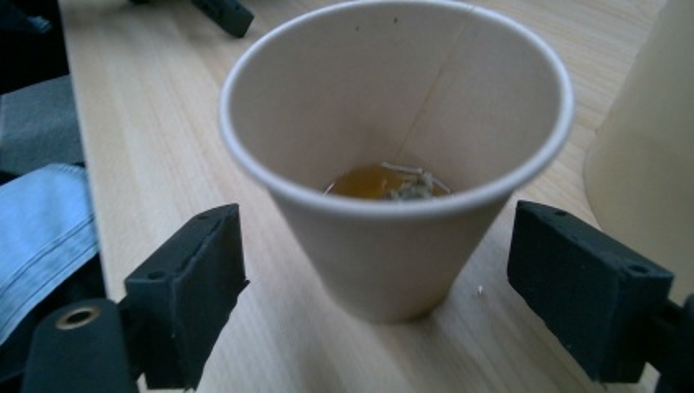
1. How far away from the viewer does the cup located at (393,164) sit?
About 142 mm.
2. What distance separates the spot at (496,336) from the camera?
About 120 mm.
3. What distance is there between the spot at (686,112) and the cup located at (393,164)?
About 89 mm.
